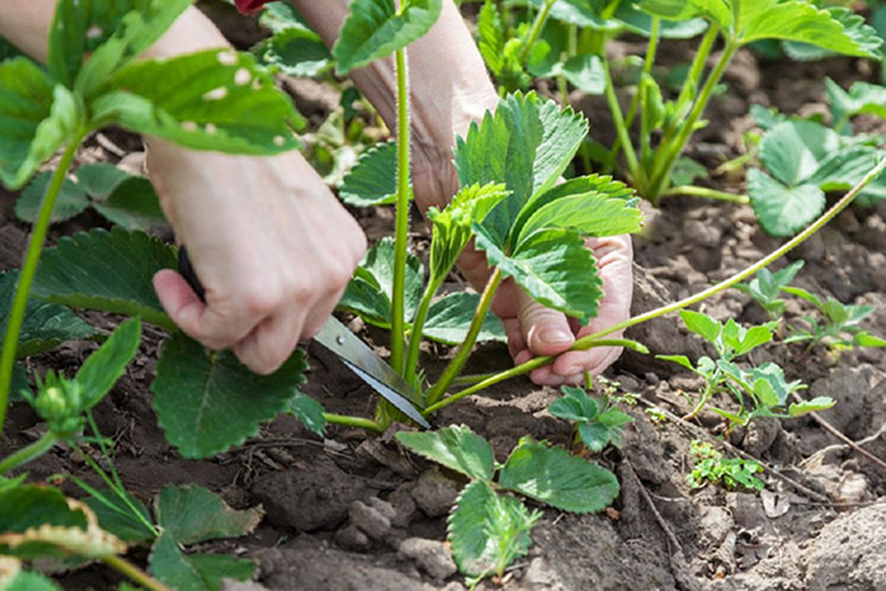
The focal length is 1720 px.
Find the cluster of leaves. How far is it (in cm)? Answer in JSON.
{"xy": [490, 501], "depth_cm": 73.3}
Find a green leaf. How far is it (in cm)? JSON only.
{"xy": [203, 104], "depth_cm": 63.0}
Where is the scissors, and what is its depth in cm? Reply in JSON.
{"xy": [344, 353], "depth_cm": 76.4}
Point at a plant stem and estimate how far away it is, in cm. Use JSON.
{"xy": [400, 217], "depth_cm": 76.8}
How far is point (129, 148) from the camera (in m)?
1.06
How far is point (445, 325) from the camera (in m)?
0.85
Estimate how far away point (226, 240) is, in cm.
64.0
